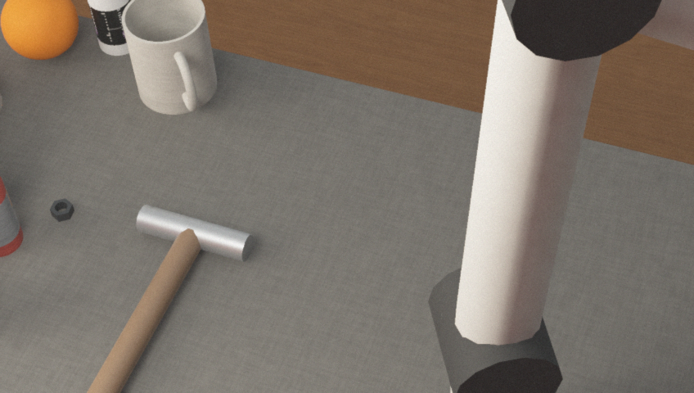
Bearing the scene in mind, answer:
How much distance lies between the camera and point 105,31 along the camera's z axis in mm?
1356

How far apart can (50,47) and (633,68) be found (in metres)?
1.212

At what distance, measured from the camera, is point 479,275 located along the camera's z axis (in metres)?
0.823

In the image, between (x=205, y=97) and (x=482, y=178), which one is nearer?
(x=482, y=178)

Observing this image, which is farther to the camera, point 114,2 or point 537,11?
point 114,2

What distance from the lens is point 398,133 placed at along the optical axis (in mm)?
1291

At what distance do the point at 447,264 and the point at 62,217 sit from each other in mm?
375

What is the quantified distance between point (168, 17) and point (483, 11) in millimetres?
1122

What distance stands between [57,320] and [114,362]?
93mm

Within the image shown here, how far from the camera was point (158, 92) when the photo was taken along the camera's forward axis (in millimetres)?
1299

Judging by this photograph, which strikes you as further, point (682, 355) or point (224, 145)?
point (224, 145)

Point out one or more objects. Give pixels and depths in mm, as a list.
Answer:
- nut (60,205): 1243 mm

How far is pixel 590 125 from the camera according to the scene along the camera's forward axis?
2.154m

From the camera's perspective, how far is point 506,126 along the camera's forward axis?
71.2 cm

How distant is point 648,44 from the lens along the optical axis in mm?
2272

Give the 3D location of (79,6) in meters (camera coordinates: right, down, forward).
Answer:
(-0.505, -0.360, 2.403)

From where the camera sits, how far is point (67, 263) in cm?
120.4

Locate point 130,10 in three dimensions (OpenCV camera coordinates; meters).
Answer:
(-0.219, -0.188, 1.285)
